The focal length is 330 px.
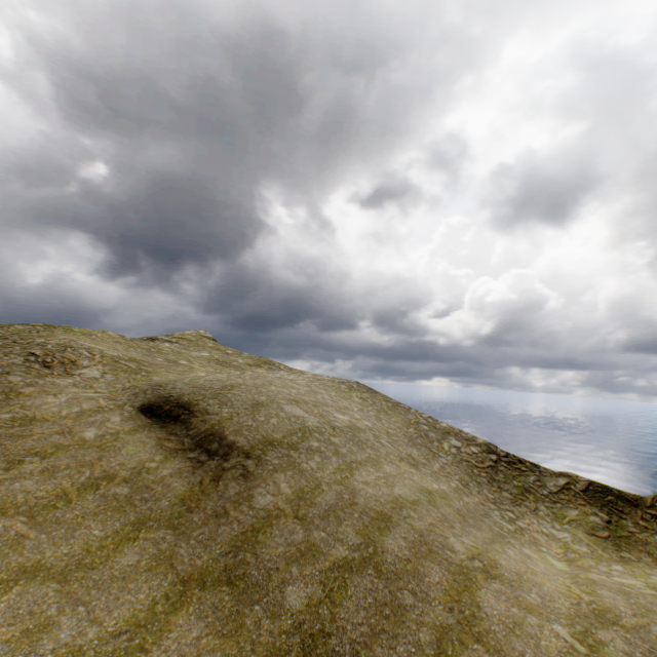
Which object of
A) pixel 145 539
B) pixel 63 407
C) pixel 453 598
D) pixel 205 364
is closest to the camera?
pixel 453 598

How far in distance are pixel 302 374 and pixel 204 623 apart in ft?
111

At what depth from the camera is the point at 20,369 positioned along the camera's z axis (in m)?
20.1

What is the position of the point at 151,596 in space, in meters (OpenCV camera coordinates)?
(-4.72, 7.15, 8.75)

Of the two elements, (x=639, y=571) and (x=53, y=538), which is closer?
(x=53, y=538)

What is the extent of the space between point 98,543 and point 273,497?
5.61 m

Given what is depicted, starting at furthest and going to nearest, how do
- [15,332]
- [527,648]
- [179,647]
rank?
1. [15,332]
2. [527,648]
3. [179,647]

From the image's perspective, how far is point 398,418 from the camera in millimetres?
32062

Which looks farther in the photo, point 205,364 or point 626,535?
point 205,364

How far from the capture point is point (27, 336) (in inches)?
1017

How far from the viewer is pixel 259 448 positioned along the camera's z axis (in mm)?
15359

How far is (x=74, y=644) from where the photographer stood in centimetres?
730

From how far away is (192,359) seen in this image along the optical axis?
3647 cm

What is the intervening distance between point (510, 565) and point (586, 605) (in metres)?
2.39

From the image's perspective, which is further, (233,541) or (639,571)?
(639,571)

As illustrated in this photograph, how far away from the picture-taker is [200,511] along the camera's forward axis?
1177cm

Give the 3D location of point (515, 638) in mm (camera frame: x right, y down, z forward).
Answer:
(4870, 8045, 8539)

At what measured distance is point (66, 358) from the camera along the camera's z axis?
22.9 m

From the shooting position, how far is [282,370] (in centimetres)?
4341

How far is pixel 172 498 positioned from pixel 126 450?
13.7 ft

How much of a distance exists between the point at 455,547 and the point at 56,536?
1320cm

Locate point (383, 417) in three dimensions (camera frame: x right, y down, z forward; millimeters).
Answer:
(5172, 8363, 30938)

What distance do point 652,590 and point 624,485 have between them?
84.8 metres
